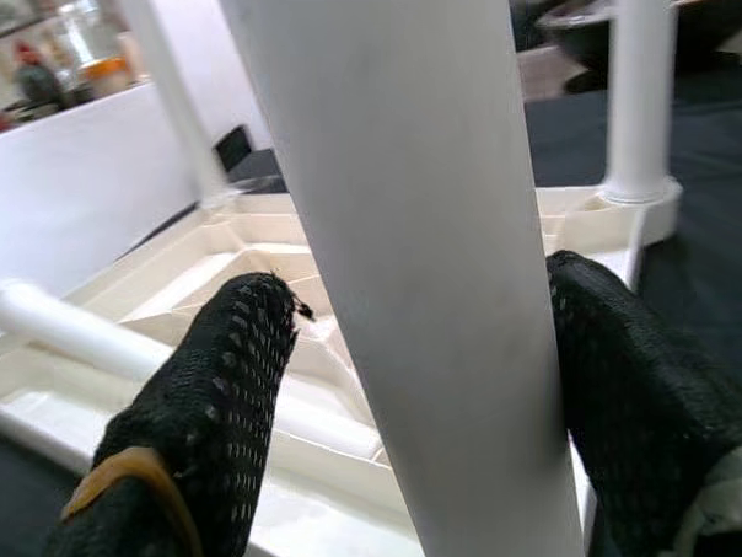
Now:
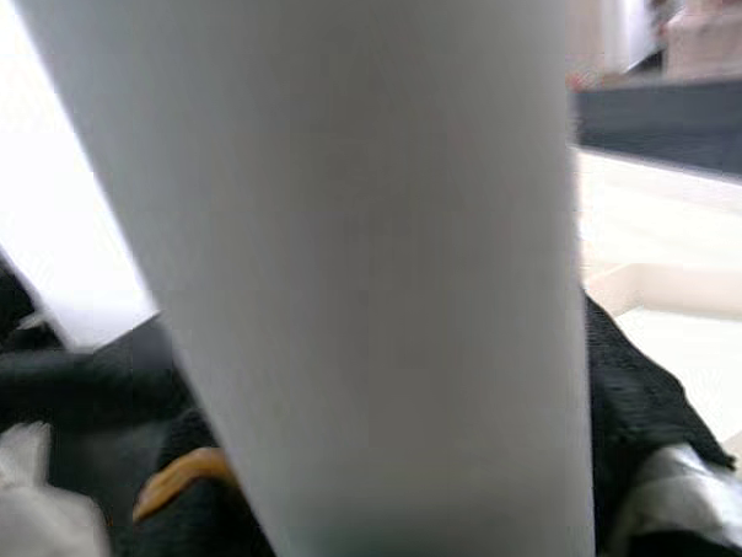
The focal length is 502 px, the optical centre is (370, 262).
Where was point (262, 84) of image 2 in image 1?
out of view
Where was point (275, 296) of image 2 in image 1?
out of view
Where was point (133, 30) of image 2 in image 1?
out of view
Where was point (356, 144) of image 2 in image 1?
out of view
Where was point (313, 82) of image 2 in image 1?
out of view
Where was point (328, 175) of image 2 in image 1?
out of view
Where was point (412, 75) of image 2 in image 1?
out of view
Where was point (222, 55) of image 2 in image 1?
out of view
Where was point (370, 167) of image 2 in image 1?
out of view
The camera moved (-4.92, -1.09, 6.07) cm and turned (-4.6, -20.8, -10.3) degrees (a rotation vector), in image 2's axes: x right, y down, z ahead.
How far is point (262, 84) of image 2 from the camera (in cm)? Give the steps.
Match in image 1: out of view, so can't triangulate
Estimated depth ≈ 4.0 cm
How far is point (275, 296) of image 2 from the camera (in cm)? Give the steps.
Match in image 1: out of view, so can't triangulate
Estimated depth ≈ 5.0 cm
